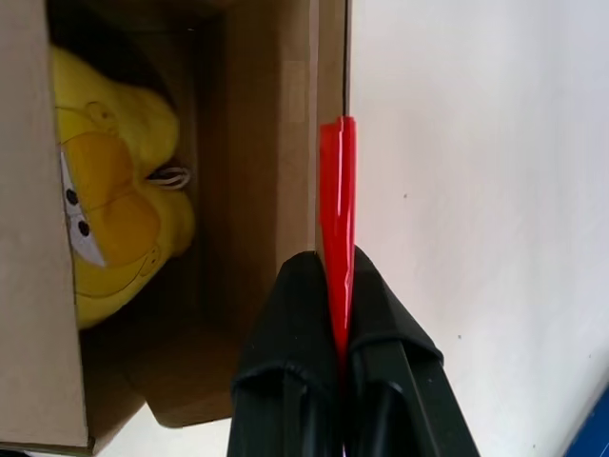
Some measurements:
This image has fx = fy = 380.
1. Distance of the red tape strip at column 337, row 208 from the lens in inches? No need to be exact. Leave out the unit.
3
